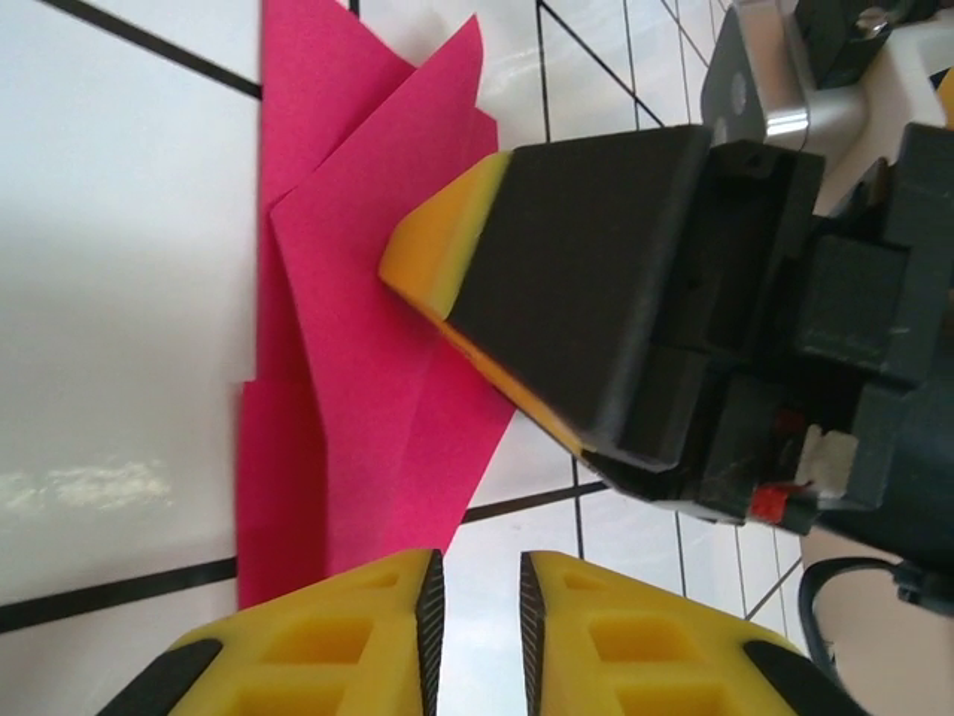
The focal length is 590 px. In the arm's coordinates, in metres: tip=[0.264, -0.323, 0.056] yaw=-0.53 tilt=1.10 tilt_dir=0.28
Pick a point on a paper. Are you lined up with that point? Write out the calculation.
Paper: at (373, 428)
Where the gripper would land if lowered straight down: (298, 559)
Error right in the image ≈ 0.017 m
Error up in the image ≈ 0.028 m
Image right, in the arm's axes = (cos(yaw), sin(yaw)) = (cos(-0.53), sin(-0.53)) = (0.863, -0.506)
Image up, in the arm's axes = (-sin(yaw), cos(yaw)) = (0.506, 0.863)
Move = error right × image right + error up × image up = 0.017 × (0.863, -0.506) + 0.028 × (0.506, 0.863) = (0.029, 0.016) m
Goal = tip + move = (0.264, -0.323) + (0.029, 0.016) = (0.293, -0.307) m
Length of the move = √(0.029² + 0.016²) = 0.033 m
Lined up (within 0.02 m)? 0.033 ≥ 0.02, so no
